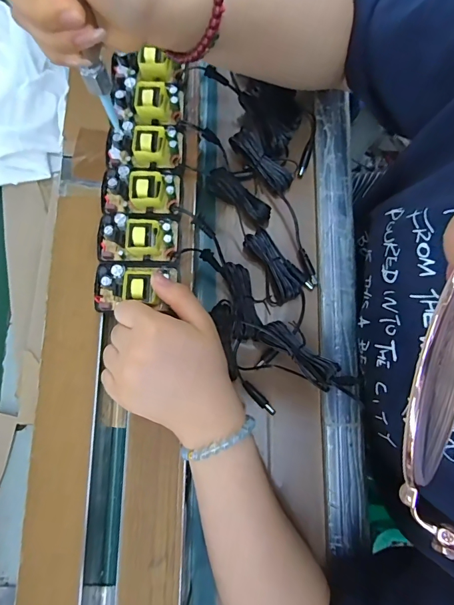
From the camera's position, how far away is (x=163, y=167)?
33.7cm

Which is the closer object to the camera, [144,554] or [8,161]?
[144,554]

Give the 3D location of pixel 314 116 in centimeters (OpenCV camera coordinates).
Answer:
(9.2, -19.6, 40.2)

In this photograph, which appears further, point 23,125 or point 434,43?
point 23,125

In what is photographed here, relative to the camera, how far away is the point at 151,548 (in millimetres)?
291

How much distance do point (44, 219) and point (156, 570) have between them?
32.8 cm

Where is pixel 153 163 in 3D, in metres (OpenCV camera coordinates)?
(-0.065, -0.123, 0.336)

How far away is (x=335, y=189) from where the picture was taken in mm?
383

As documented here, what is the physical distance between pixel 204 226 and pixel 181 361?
117 millimetres

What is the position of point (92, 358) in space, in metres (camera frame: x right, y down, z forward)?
(-0.113, 0.047, 0.320)

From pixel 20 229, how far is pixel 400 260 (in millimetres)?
349

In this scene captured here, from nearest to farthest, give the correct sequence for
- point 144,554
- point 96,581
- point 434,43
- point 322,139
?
1. point 434,43
2. point 144,554
3. point 96,581
4. point 322,139

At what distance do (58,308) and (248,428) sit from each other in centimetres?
18.8

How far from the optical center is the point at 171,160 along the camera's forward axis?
1.098 feet

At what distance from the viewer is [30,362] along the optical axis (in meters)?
0.349

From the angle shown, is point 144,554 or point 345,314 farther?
point 345,314

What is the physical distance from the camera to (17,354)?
35.7cm

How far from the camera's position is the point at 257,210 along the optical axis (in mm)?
376

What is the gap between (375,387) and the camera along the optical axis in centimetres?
31.9

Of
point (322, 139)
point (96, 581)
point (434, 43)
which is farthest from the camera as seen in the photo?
point (322, 139)

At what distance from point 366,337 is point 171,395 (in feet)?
0.588

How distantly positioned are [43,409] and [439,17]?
394 millimetres

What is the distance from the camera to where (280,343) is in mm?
337
